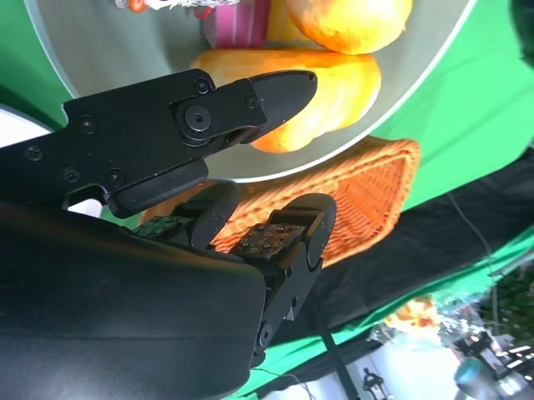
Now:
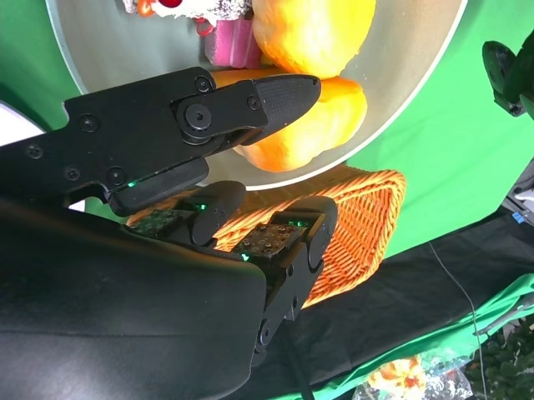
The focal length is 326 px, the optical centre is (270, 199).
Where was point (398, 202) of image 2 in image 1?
[412, 168]
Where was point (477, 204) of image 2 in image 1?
[499, 153]
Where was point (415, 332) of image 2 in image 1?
[430, 276]
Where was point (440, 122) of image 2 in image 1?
[461, 75]
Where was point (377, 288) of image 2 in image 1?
[393, 236]
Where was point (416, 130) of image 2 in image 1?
[434, 85]
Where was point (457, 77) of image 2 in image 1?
[482, 24]
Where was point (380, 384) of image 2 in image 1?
[396, 324]
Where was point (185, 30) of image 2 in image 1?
[182, 13]
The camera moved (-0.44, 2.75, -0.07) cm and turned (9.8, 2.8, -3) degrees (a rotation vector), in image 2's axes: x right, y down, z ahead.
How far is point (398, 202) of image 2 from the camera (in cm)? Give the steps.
Same point in image 1: (412, 168)
Lens distortion: small
With the camera's turn undone = (412, 168) rotated by (-9.8, -2.8, 3) degrees = (393, 231)
Shift in y = 231 - 202 = 29 px
Pixels from centre = 231 - 199 = 32 px
Depth = (focal length × move down - pixels from centre × move ahead) / shift = (326 × 2.75 - 32 × (-0.07)) / 29 = (896.5 - (-2.24)) / 29 = 898.74 / 29 = 31.0 cm
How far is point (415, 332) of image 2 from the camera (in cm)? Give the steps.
Same point in image 1: (430, 276)
Lens distortion: small
With the camera's turn undone = (430, 276) rotated by (-9.8, -2.8, 3) degrees = (414, 344)
Shift in y = 344 - 332 = 12 px
Pixels from centre = 344 - 199 = 145 px
Depth = (focal length × move down - pixels from centre × move ahead) / shift = (326 × 2.75 - 145 × (-0.07)) / 12 = (896.5 - (-10.15)) / 12 = 906.65 / 12 = 75.6 cm
